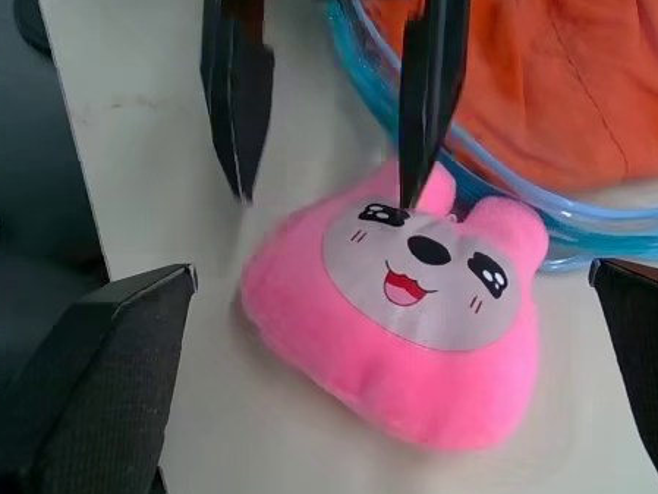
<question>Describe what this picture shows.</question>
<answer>A pink plush toy with a smiling animal face lies on a pale surface near orange fabric and clear blue tubing, with dark gripper parts around the edges of the view.</answer>
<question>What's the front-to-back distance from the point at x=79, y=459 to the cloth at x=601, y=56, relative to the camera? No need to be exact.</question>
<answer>19 cm.</answer>
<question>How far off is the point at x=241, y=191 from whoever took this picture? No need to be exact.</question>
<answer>19 cm.</answer>
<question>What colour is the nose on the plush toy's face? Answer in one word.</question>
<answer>Black</answer>
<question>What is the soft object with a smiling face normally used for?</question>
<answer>It is a plush toy, normally used for playing with or cuddling.</answer>
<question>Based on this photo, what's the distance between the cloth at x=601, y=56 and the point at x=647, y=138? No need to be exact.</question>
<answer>5 cm.</answer>
